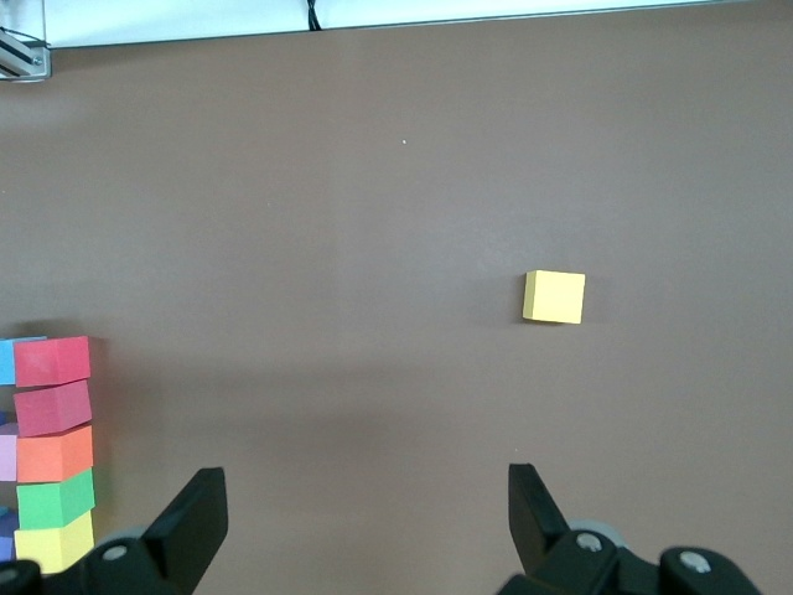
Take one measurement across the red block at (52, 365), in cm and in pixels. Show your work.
Real size ≈ 5.9 cm
Edges: (50, 340), (54, 385)
Size in pixels = √((54 − 50)² + (385 − 340)²) = 45 px
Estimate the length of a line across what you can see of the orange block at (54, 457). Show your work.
Real size ≈ 6.4 cm
Edges: (50, 436), (60, 482)
Size in pixels = √((60 − 50)² + (482 − 436)²) = 47 px
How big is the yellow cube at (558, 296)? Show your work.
Real size ≈ 6.9 cm
Edges: (526, 294), (582, 299)
Size in pixels = √((582 − 526)² + (299 − 294)²) = 56 px
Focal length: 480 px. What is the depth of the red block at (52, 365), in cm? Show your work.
Distance = focal length × real size ÷ size in pixels = 480 × 5.9 ÷ 45 = 62.9 cm
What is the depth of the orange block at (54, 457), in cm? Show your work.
Distance = focal length × real size ÷ size in pixels = 480 × 6.4 ÷ 47 = 65.4 cm
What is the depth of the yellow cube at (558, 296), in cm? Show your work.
Distance = focal length × real size ÷ size in pixels = 480 × 6.9 ÷ 56 = 59.1 cm
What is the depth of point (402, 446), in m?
0.669
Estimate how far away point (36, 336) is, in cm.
69.2
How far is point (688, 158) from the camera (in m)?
0.641
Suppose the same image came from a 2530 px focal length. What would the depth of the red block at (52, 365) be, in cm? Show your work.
Distance = focal length × real size ÷ size in pixels = 2530 × 5.9 ÷ 45 = 331.7 cm
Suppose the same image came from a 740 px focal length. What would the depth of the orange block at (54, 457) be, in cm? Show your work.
Distance = focal length × real size ÷ size in pixels = 740 × 6.4 ÷ 47 = 100.8 cm
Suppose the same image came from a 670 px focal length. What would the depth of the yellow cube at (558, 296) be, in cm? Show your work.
Distance = focal length × real size ÷ size in pixels = 670 × 6.9 ÷ 56 = 82.6 cm
